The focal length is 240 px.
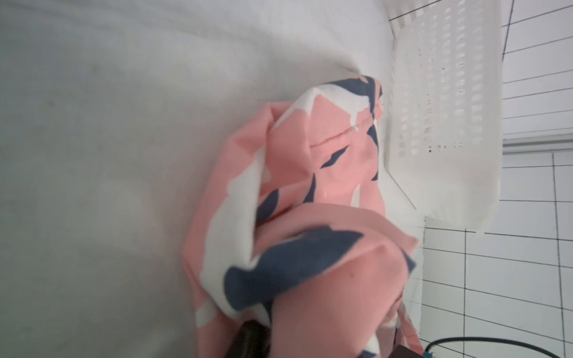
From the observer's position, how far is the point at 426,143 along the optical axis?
0.856ft

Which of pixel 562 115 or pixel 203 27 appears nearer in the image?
pixel 203 27

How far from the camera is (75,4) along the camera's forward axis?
0.057m

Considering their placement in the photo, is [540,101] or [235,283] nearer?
[235,283]

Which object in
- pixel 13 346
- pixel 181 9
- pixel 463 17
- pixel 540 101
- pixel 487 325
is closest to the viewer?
pixel 13 346

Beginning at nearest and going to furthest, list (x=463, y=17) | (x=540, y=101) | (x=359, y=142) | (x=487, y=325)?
(x=359, y=142) < (x=463, y=17) < (x=540, y=101) < (x=487, y=325)

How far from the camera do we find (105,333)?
0.063 metres

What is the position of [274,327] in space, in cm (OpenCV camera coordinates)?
(-0.3, 3.9, 6.6)

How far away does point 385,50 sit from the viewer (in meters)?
0.299

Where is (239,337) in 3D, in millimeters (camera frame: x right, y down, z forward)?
(-16, 50, 78)

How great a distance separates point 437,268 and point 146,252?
723 mm

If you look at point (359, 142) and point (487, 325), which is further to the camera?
point (487, 325)

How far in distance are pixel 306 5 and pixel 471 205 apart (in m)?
0.264

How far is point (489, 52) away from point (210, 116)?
280 millimetres

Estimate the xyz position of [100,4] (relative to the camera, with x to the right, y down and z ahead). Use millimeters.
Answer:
(-48, -42, 61)

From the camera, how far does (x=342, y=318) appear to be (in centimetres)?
6.2

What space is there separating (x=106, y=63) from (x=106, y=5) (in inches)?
0.55

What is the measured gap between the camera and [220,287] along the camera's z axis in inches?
2.78

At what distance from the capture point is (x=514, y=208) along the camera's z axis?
56.4 centimetres

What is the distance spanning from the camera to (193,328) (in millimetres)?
85

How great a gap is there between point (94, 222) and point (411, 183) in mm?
314

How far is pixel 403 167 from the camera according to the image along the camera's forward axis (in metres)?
0.275
